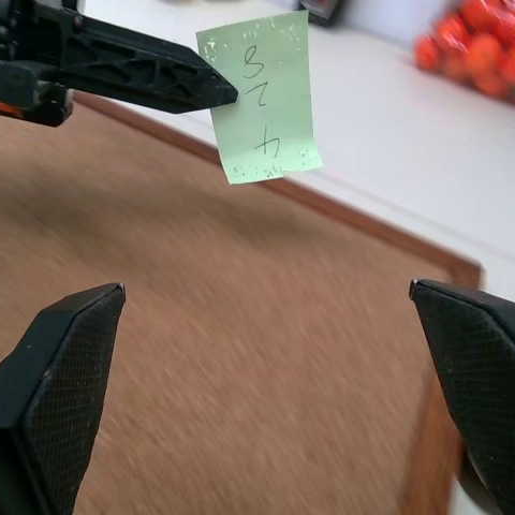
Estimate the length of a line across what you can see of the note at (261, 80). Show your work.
True size ≈ 7.8 cm
Opposite edges: (250, 20), (279, 177)
Apparent size = √((279 − 250)² + (177 − 20)²) = 160 px
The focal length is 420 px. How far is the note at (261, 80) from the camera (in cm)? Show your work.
Depth = focal length × true size ÷ apparent size = 420 × 7.8 ÷ 160 = 20.5 cm
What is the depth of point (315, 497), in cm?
16.8
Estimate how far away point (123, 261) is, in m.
0.239
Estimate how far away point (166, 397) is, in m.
0.189
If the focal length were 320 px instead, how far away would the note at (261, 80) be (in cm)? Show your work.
Depth = focal length × true size ÷ apparent size = 320 × 7.8 ÷ 160 = 15.6 cm
